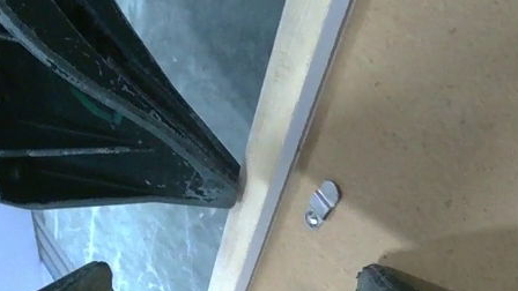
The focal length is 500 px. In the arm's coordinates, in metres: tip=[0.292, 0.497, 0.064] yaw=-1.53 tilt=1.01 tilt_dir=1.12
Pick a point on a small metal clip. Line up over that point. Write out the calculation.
Small metal clip: pixel (325, 198)
Going straight down, the gripper lands at: (320, 240)
Error right in the image ≈ 0.002 m
Error up in the image ≈ 0.017 m
Image right, in the arm's axes = (cos(yaw), sin(yaw)) = (cos(-1.53), sin(-1.53)) = (0.041, -0.999)
Image up, in the arm's axes = (-sin(yaw), cos(yaw)) = (0.999, 0.041)
Move = error right * image right + error up * image up = 0.002 * (0.041, -0.999) + 0.017 * (0.999, 0.041) = (0.017, -0.001) m
New position = tip + move = (0.292, 0.497) + (0.017, -0.001) = (0.309, 0.496) m
Length of the move = sqrt(0.017^2 + (-0.001)^2) = 0.017 m
Lined up to begin with (within 0.02 m)? 0.017 < 0.02, so yes
